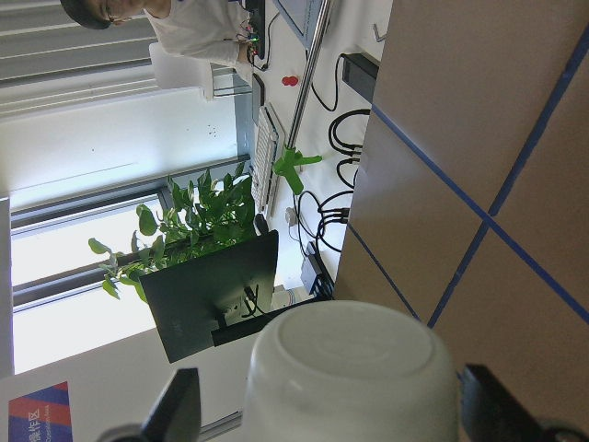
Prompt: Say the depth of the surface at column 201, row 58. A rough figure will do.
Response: 147 cm

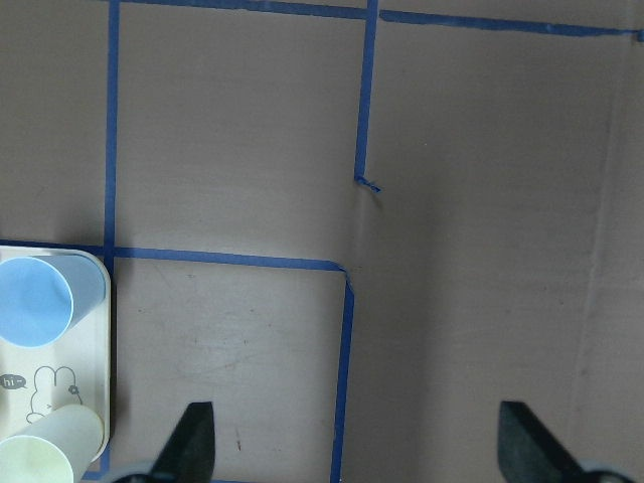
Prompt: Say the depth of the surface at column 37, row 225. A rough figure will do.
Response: 46 cm

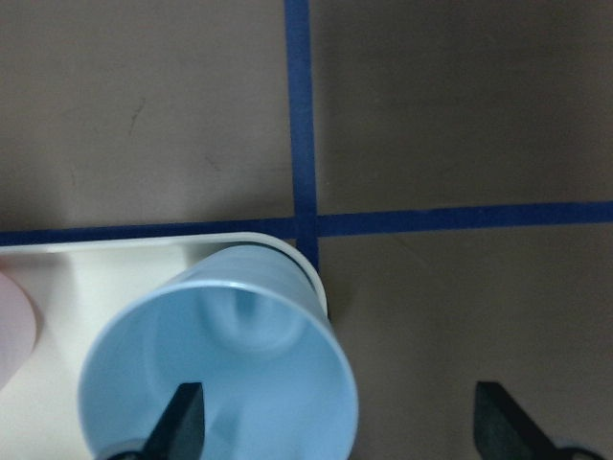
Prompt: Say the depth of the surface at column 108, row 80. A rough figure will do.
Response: 18 cm

